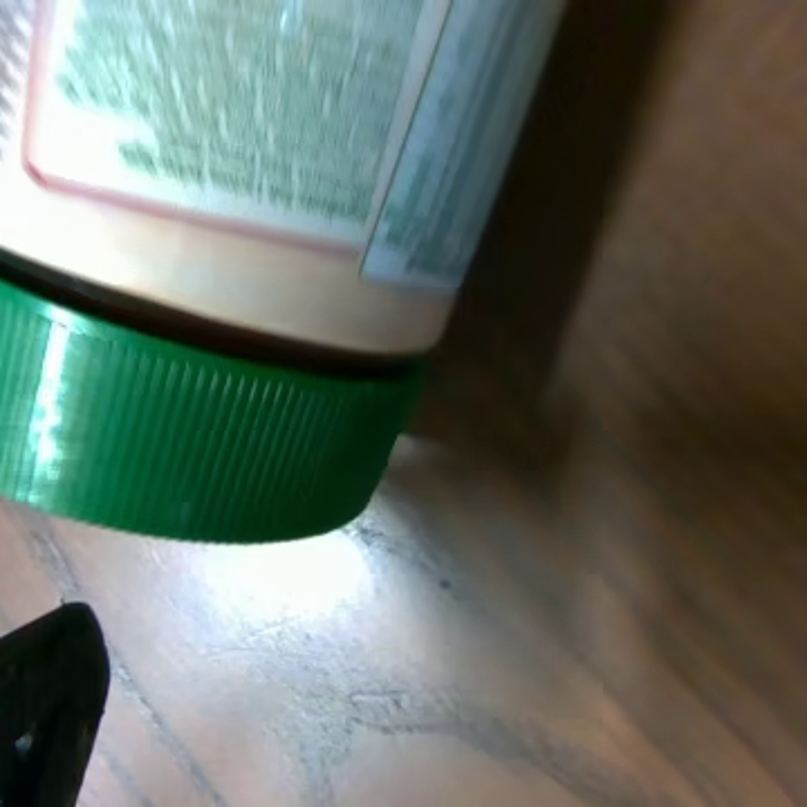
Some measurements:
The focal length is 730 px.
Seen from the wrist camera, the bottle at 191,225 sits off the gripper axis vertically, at 5.8 centimeters up.
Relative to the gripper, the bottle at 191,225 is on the left.
